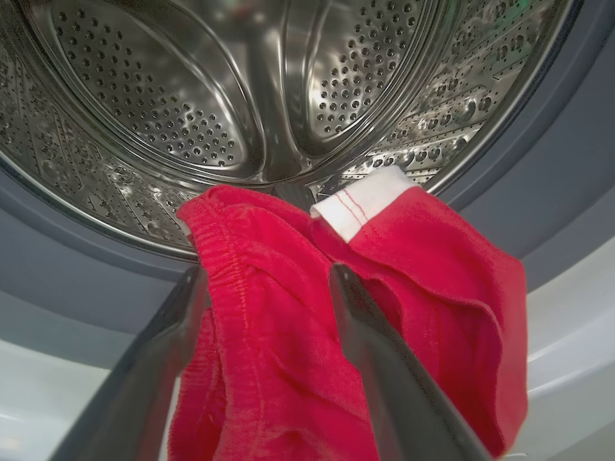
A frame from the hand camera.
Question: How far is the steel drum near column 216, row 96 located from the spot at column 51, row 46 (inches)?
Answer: About 7.9 in.

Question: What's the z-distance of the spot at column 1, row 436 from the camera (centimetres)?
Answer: About 13.7 cm.

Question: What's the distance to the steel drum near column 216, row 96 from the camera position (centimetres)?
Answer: About 40.3 cm.

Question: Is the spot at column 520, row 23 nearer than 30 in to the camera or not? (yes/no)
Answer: Yes.

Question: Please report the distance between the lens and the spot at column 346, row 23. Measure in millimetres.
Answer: About 393 mm.

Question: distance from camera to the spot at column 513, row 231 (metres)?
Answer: About 0.165 m.

